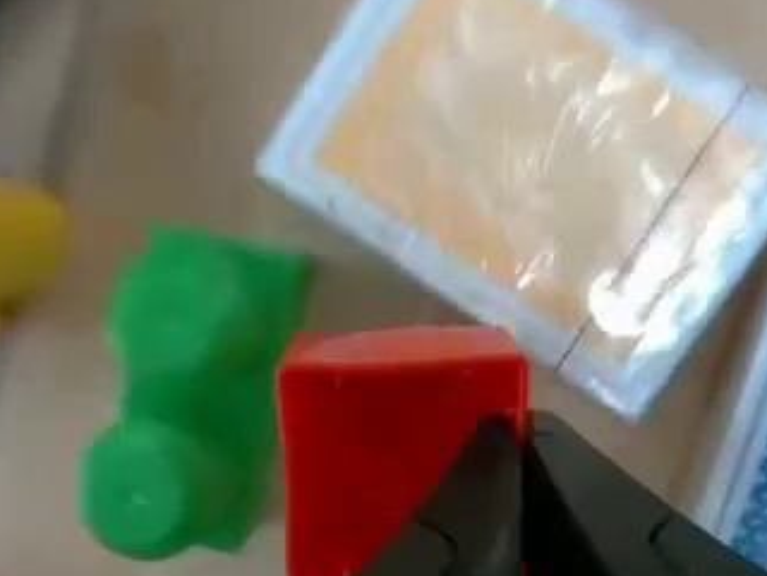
Operator: Would it be wrong to deny that the green block at 183,418 is to the right of the plastic-wrapped orange card pack at 535,147, from the camera's perspective?
a. yes
b. no
Robot: b. no
Operator: Which appears later when sweeping across the photo from right to left, the red block at 387,447 or the green block at 183,418?
a. the red block
b. the green block
Robot: b. the green block
Operator: To tow the red block at 387,447 farther from the plastic-wrapped orange card pack at 535,147, which way should the robot drag it, left or right?
a. right
b. left
Robot: b. left
Operator: Suppose someone stood far beyond both objects, looking straight back toward the camera. Which would be nearer to them, the red block at 387,447 or the plastic-wrapped orange card pack at 535,147?
a. the red block
b. the plastic-wrapped orange card pack
Robot: b. the plastic-wrapped orange card pack
